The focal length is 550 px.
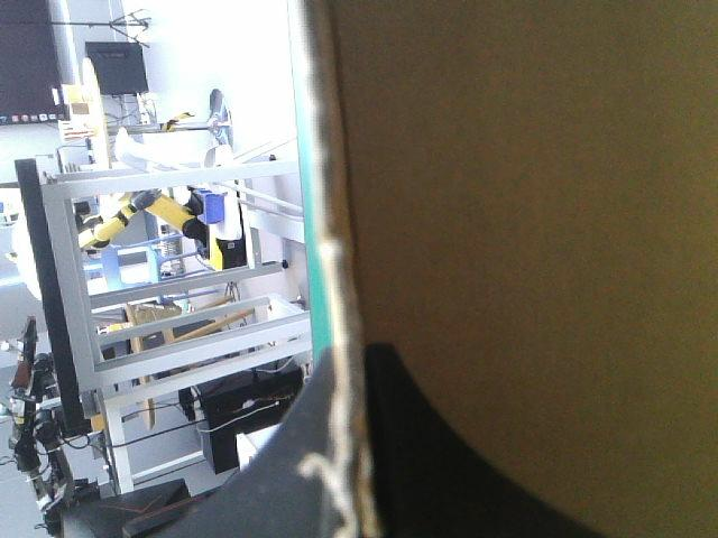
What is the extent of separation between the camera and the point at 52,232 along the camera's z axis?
5.881ft

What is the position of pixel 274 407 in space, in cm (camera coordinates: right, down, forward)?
(-30.8, 63.8, 213.2)

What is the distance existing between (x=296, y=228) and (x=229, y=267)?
0.814 m

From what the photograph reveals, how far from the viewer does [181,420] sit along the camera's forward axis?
87.63 inches

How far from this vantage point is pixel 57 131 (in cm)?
480.0

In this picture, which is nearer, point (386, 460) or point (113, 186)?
point (386, 460)

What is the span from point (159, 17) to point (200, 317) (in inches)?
116.95

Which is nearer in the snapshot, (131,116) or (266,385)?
(266,385)

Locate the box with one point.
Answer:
[537,202]

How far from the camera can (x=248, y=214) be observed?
119.32 inches

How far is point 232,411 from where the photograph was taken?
2.079 metres

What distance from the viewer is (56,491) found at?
5.893 ft

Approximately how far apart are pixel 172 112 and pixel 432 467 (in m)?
5.024

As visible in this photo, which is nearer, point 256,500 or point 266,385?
point 256,500

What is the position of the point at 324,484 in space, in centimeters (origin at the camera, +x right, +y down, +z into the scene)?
(-0.4, 3.0, 6.9)

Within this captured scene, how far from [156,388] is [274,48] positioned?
1713 millimetres

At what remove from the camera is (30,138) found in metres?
4.706

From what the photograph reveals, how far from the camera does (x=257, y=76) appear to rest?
9.790 feet
